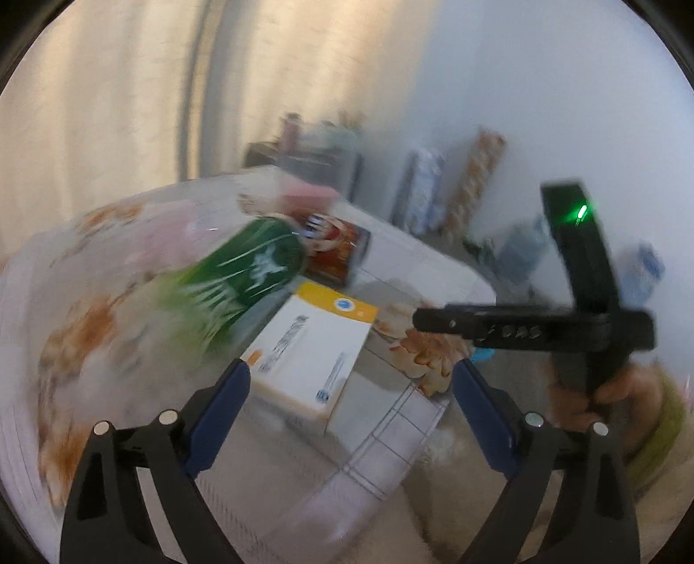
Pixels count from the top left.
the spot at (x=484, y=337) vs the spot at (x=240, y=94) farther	spot at (x=240, y=94)
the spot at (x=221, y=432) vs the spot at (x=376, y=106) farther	spot at (x=376, y=106)
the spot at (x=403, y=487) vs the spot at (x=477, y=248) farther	spot at (x=477, y=248)
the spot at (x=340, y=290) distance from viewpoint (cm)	28
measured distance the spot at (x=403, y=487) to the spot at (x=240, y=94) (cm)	117
